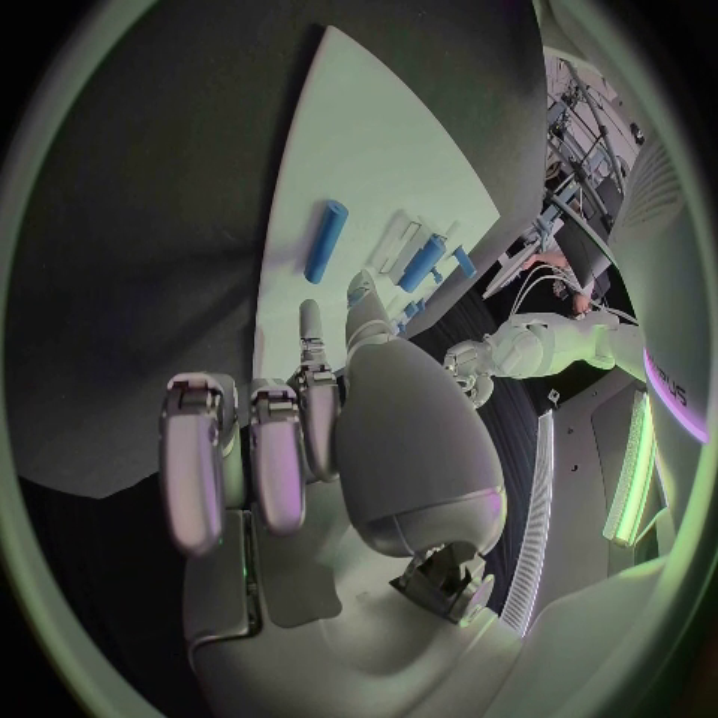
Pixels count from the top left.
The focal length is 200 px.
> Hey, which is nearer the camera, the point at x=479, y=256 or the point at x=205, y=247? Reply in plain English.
The point at x=205, y=247 is closer to the camera.
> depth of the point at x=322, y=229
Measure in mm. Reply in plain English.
Estimated at 115mm.
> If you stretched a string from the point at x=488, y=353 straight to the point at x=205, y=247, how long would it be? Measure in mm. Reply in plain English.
Estimated: 458mm.
